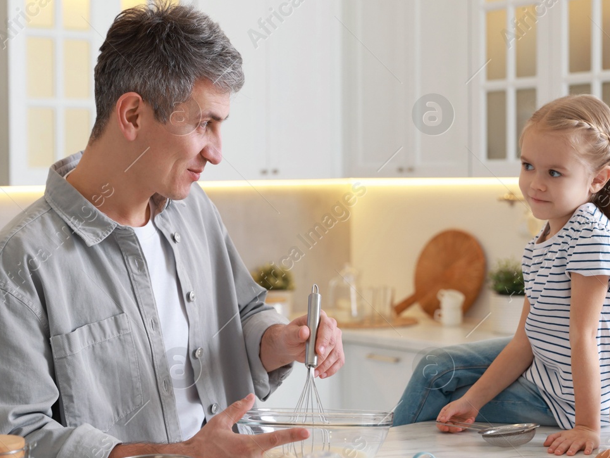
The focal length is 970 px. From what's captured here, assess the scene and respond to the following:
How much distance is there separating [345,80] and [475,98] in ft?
2.20

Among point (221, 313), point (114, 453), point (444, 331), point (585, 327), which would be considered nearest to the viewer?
point (114, 453)

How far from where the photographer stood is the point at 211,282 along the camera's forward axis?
1.80 metres

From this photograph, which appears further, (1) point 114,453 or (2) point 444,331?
(2) point 444,331

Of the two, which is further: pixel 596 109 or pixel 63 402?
pixel 596 109

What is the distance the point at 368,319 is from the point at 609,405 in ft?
7.02

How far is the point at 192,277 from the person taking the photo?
1.75 m

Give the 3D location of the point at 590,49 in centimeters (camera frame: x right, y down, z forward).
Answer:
(89, -56, 303)

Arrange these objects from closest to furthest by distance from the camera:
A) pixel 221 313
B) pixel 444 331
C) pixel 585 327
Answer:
pixel 585 327 < pixel 221 313 < pixel 444 331

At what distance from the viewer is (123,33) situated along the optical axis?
1584 millimetres

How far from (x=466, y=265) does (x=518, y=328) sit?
2.01 m

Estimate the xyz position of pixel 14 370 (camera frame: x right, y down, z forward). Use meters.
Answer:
(-0.40, 0.19, 1.32)

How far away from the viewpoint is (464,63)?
11.2ft

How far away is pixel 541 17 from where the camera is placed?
3.15 metres

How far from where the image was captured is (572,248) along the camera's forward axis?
5.26ft

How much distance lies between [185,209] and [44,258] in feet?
1.36

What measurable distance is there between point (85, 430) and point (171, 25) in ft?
2.18

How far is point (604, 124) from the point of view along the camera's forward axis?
1716 mm

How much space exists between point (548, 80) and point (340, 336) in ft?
6.15

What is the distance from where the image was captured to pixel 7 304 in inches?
53.7

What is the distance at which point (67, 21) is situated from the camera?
3.07 m

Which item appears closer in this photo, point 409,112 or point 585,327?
point 585,327

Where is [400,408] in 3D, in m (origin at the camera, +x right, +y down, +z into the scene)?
(0.17, 0.32, 1.71)
